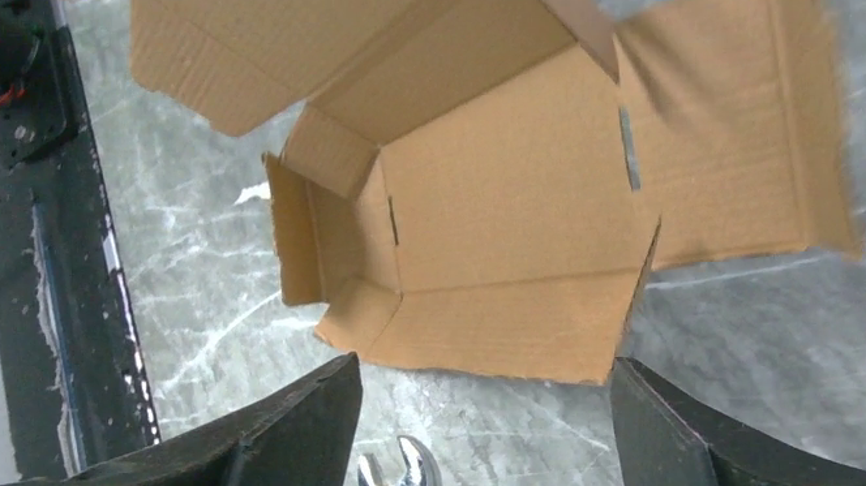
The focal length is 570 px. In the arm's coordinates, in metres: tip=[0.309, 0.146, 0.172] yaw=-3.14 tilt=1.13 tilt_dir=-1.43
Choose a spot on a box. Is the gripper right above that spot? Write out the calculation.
Box: at (540, 150)
Going straight down, the gripper lands at: (580, 406)
Gap right in the image: about -0.003 m
Gap up in the image: about 0.108 m
Image right, in the arm's axes = (cos(yaw), sin(yaw)) = (cos(-3.14), sin(-3.14)) = (-1.000, -0.002)
Image up, in the arm's axes = (-sin(yaw), cos(yaw)) = (0.002, -1.000)
Move = gap right * image right + gap up * image up = -0.003 * (-1.000, -0.002) + 0.108 * (0.002, -1.000) = (0.003, -0.108) m
Target = tip + move = (0.309, 0.146) + (0.003, -0.108) = (0.312, 0.038) m
Distance to move = sqrt(0.003^2 + (-0.108)^2) = 0.108 m
Lined up (within 0.02 m)? 0.108 >= 0.02, so no
